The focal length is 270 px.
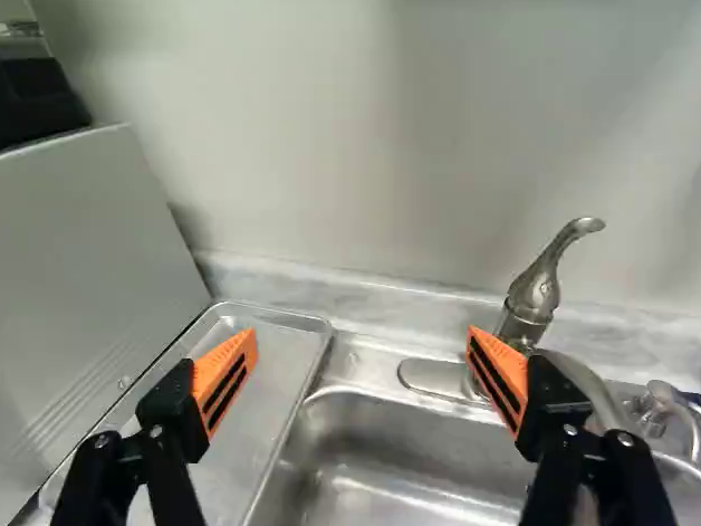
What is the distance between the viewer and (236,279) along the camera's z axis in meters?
0.500

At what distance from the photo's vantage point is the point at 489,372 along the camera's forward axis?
0.472 feet

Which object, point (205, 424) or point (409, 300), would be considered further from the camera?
point (409, 300)

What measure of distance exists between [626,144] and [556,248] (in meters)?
0.150

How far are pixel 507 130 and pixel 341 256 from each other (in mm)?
278

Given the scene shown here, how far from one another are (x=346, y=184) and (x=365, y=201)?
0.114ft

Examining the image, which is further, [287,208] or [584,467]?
[287,208]

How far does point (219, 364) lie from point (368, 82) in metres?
0.311

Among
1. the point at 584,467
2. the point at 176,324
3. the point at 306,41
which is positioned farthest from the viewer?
the point at 176,324

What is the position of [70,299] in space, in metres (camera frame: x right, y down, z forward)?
(-0.301, 0.040, 0.288)

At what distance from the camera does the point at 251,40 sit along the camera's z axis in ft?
1.002

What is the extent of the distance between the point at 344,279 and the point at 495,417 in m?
0.288

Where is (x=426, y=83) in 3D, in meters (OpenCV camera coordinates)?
(0.081, -0.189, 0.286)

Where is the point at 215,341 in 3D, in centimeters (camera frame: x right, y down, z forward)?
(-23.1, 13.5, 46.1)

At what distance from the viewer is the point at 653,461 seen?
84 mm

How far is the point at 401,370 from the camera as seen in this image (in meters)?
0.398

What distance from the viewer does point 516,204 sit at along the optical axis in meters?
0.329

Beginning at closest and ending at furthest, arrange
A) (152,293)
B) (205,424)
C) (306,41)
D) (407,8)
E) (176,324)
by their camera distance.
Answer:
1. (205,424)
2. (407,8)
3. (306,41)
4. (152,293)
5. (176,324)

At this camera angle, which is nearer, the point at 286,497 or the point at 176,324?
the point at 286,497

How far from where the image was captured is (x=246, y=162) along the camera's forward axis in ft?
1.290

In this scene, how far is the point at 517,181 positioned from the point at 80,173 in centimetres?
48.1

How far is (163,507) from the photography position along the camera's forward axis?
79 mm

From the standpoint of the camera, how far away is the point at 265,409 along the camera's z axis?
0.359 m
